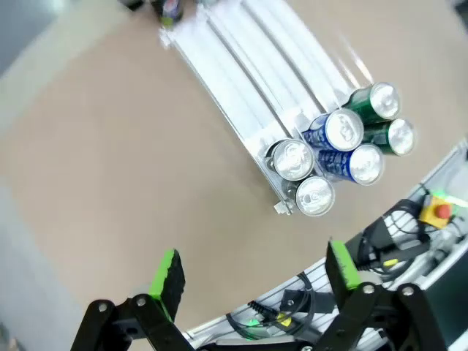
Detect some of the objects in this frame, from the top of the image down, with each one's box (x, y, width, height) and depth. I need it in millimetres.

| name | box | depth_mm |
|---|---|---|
| green soda can | [343, 83, 58, 42] | 299 |
| blue soda can | [303, 108, 61, 43] | 301 |
| green soda can | [363, 118, 52, 38] | 301 |
| blue soda can | [317, 143, 68, 42] | 304 |
| red emergency stop button | [434, 204, 17, 15] | 501 |

